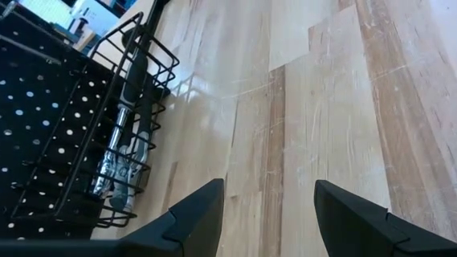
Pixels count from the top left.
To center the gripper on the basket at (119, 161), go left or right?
left
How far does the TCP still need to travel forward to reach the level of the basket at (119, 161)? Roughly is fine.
0.19 m
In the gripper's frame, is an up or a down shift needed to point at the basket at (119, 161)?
down
